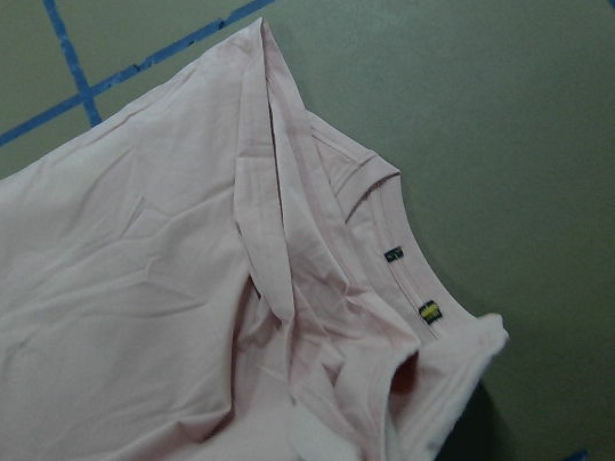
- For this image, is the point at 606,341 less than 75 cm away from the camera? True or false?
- true
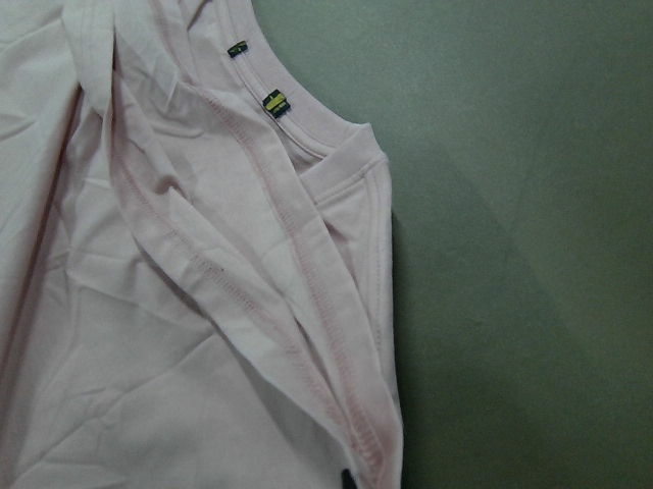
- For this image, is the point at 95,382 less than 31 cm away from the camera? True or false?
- true
